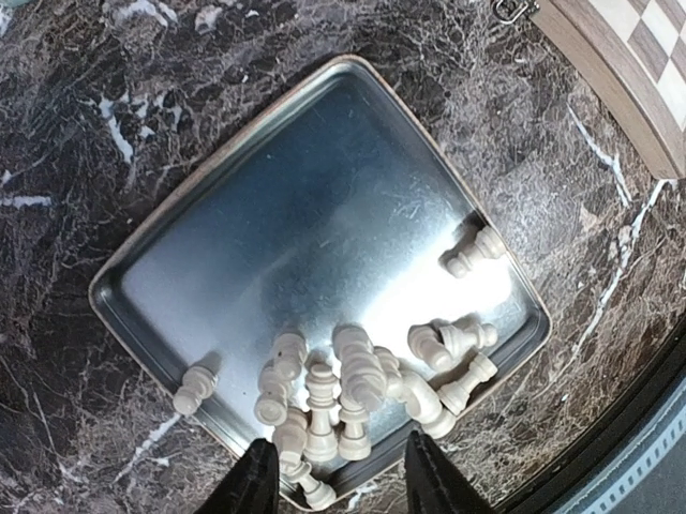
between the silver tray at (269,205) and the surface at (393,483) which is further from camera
surface at (393,483)
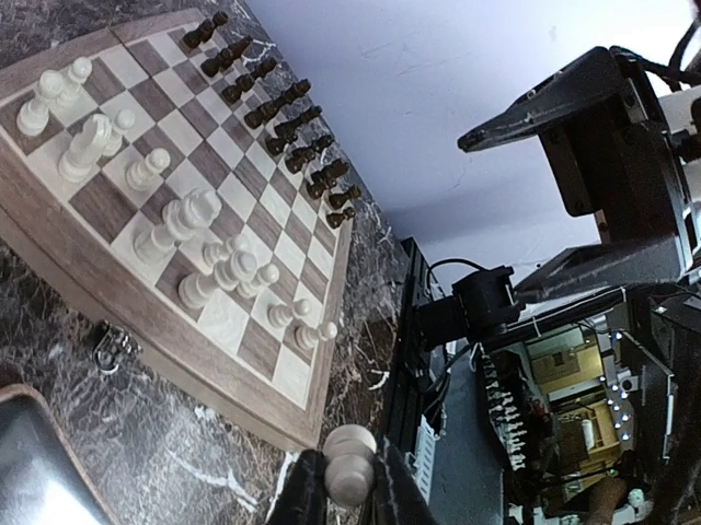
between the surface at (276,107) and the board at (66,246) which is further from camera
surface at (276,107)
